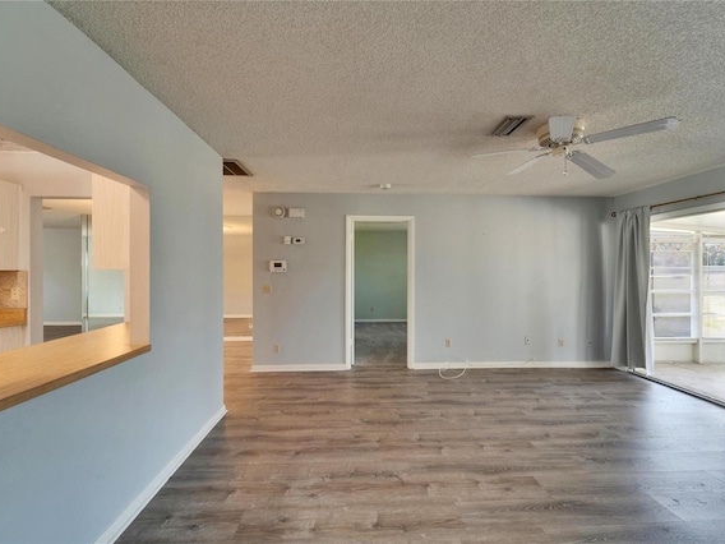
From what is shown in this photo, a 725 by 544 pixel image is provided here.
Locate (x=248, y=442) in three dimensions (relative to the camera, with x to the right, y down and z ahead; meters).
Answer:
(-0.92, 1.37, 2.61)

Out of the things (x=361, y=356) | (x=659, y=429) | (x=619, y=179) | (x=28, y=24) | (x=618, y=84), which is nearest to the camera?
(x=28, y=24)

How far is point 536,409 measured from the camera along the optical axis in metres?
3.18

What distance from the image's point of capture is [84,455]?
151cm

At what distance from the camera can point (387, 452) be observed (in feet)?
8.04

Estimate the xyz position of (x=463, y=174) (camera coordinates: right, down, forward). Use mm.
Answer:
(1118, -1073, 3492)

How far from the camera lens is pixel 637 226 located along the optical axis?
4.05 m

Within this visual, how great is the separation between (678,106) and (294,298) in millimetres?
4067

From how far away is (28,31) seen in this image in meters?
1.23

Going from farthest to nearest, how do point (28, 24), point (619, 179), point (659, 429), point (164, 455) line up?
point (619, 179) → point (659, 429) → point (164, 455) → point (28, 24)

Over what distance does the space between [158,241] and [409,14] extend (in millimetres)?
1868

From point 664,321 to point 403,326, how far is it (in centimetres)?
482

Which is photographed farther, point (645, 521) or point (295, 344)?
point (295, 344)

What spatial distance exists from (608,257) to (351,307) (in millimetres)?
3786

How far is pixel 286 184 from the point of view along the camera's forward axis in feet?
13.1

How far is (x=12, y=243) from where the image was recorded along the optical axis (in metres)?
2.93

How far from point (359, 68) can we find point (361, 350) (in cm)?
462

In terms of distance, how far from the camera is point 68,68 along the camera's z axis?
1.41m

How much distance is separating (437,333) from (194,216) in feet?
11.1

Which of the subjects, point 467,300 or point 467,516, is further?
point 467,300

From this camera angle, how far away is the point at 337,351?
4.45 m

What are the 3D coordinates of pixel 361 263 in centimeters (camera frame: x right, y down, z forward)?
(-1, -23, 884)

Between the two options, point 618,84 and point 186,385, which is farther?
point 186,385
